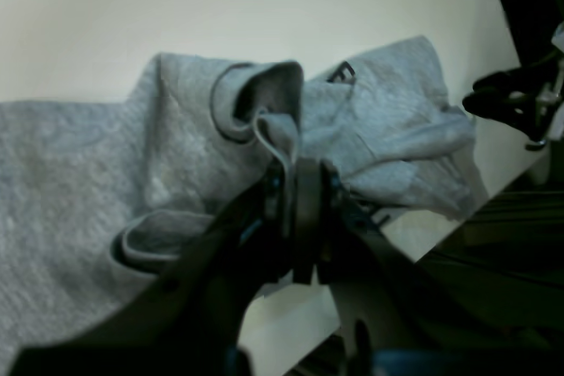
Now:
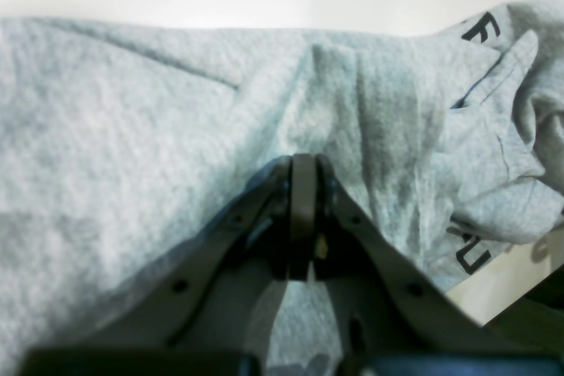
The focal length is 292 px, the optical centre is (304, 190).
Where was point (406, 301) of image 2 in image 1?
on the gripper
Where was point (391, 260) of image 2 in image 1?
on the gripper
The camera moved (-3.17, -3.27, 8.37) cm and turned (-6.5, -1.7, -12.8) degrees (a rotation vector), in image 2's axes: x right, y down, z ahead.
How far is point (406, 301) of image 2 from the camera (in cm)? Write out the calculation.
In image 1: it moves with the camera, so can't triangulate
Estimated depth ≈ 6.0 cm
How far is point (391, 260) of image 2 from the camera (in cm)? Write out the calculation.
In image 1: it moves with the camera, so can't triangulate
Estimated depth ≈ 7.1 cm
